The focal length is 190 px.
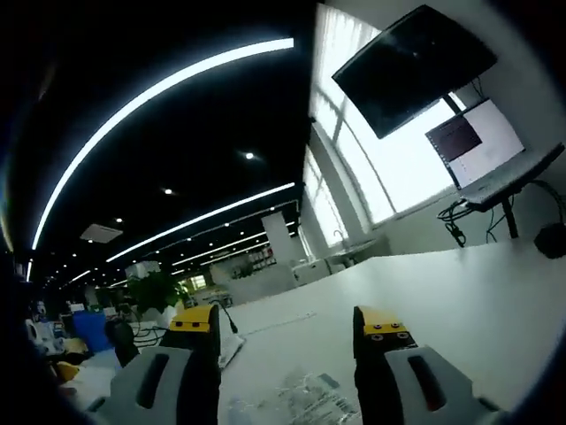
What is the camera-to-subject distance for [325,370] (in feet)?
0.63

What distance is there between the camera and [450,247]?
2.964ft

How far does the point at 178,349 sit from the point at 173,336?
0.01 meters

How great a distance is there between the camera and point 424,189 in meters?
1.06

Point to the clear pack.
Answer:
(292, 399)

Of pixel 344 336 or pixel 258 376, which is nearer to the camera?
pixel 258 376

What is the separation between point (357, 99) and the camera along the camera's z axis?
0.56 meters

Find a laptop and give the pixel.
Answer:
[473, 142]

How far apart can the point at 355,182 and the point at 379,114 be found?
63.25 inches

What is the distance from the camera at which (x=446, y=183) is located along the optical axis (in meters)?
0.84

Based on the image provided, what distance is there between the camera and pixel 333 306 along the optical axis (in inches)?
18.65

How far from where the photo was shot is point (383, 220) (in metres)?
1.72

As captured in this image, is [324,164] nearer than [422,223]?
No

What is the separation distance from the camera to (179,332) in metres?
0.07

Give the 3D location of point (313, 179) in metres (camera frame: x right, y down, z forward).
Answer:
(0.386, -0.778, 3.654)

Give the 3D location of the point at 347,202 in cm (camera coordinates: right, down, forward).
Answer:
(66.9, -20.5, 229.9)

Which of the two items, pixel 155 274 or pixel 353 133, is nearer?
pixel 155 274

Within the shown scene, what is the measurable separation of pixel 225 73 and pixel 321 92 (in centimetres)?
113.2

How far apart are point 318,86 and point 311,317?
2239mm
